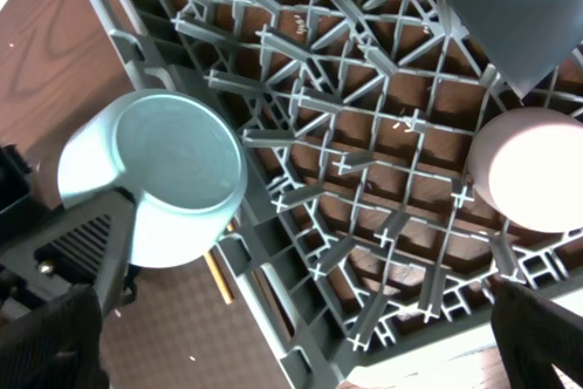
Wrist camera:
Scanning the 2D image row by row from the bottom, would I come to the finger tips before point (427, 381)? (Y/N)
N.

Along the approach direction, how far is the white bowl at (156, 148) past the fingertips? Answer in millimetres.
Roughly 138 millimeters ahead of the tips.

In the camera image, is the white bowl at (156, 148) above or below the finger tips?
The white bowl at (156, 148) appears above the finger tips in the camera image.

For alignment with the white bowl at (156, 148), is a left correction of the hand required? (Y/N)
Y.

